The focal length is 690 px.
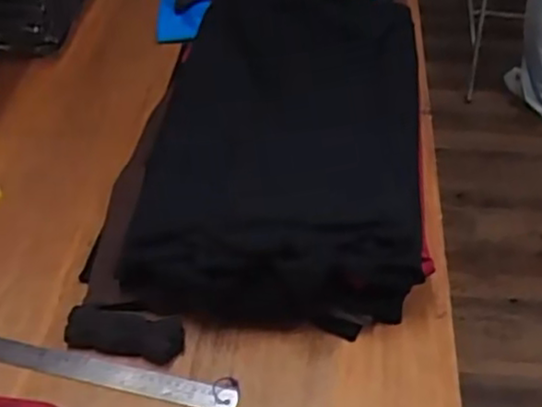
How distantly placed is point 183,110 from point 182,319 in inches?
16.97

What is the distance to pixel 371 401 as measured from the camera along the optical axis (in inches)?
29.98

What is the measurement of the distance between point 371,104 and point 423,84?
180 millimetres

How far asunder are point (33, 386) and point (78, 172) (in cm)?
35.8

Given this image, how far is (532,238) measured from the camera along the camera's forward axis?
6.359ft

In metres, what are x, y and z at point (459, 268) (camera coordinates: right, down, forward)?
(0.518, 0.177, 1.858)

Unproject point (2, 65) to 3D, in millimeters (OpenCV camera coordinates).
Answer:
(-414, -215, 1145)

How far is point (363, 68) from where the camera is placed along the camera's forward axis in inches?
47.05

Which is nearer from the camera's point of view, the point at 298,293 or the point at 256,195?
the point at 298,293

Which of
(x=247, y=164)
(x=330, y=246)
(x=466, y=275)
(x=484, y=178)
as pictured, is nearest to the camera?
(x=330, y=246)

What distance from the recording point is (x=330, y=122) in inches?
50.78

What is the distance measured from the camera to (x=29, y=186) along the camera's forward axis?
1017 millimetres

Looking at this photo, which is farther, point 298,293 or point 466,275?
point 466,275

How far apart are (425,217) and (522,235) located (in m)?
1.141

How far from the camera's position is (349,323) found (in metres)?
0.812

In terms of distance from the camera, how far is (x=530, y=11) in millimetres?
2146

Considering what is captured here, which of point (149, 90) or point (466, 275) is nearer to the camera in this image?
point (149, 90)

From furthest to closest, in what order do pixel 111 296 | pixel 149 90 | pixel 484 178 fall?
pixel 484 178 > pixel 149 90 > pixel 111 296

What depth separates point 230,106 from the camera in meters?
1.171

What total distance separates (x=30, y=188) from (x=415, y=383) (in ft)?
1.941

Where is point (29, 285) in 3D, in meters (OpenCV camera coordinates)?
(-0.286, 0.099, 0.871)

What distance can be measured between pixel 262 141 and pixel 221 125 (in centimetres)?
9.6

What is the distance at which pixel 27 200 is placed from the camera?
38.54 inches
